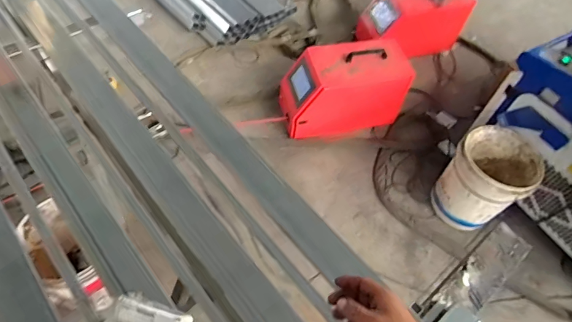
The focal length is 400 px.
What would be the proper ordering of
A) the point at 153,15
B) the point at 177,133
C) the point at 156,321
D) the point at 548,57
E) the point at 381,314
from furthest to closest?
the point at 153,15 → the point at 548,57 → the point at 177,133 → the point at 156,321 → the point at 381,314

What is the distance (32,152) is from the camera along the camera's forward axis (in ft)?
2.734

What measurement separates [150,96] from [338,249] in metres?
0.582

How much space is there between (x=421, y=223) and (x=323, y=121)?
0.634 m

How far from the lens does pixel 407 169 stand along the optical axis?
6.144 feet

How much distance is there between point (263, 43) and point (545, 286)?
5.859 feet

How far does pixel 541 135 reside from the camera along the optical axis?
1.557 metres

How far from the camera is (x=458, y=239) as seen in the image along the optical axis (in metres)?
1.703

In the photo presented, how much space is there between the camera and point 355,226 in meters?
1.705

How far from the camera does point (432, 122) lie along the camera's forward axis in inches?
83.81

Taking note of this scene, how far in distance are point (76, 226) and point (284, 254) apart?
1.308 feet

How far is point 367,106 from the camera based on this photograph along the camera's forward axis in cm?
190.0

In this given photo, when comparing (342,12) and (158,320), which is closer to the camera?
(158,320)

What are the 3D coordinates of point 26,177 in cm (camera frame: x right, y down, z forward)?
(-53.3, 3.3, 81.5)

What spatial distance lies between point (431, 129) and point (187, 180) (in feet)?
5.359

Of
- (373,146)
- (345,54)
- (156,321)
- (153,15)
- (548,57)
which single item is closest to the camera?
(156,321)

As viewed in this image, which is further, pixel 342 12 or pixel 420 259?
pixel 342 12

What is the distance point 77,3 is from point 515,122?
1649mm

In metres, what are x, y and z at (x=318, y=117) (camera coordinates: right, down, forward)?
(0.151, -0.205, 1.859)

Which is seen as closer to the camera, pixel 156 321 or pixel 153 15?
pixel 156 321

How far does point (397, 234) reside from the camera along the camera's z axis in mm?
1707

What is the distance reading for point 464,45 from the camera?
7.936ft

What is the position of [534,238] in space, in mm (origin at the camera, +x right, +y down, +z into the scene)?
(1102, 344, 1758)
